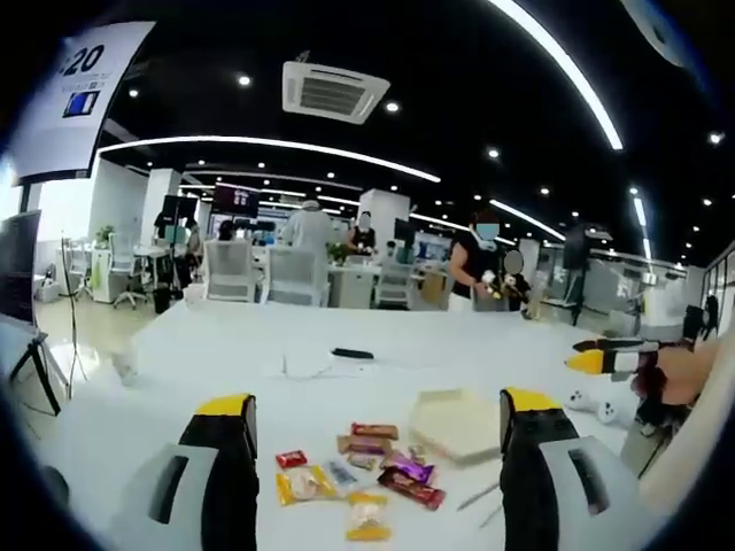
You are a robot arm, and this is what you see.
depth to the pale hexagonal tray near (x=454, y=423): 0.41m
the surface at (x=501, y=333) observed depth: 1.08m
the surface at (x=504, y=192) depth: 4.40m
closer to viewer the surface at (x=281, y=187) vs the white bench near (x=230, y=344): The white bench near (x=230, y=344)
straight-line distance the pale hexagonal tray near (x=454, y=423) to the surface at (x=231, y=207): 2.88m
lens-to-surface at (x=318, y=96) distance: 1.86m
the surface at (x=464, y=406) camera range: 0.46m
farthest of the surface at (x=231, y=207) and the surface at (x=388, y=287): The surface at (x=388, y=287)
